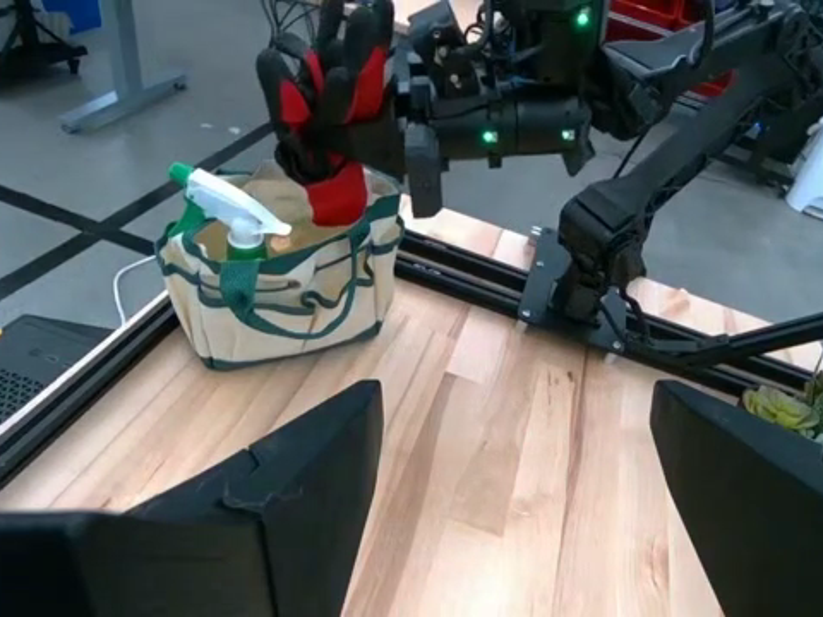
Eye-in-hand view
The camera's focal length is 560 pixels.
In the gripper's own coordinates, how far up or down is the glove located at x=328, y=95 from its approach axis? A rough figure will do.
You'd move 7 cm up.

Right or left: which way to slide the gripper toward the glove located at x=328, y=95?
Left, that's it.

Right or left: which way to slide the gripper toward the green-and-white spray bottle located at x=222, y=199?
Left, that's it.

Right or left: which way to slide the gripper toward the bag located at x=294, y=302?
Left, that's it.

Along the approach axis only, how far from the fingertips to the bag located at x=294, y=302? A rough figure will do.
Looks like 32 cm.

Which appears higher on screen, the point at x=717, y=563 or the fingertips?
In the photo, the fingertips appear higher than the point at x=717, y=563.

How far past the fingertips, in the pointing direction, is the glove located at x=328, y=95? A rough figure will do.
32 cm or so.

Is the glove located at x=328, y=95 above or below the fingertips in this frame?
The glove located at x=328, y=95 appears above the fingertips in the frame.

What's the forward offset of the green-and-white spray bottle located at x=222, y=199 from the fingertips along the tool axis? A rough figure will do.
Something like 32 cm.

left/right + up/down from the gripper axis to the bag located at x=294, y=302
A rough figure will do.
You'd move 15 cm left and 9 cm down.

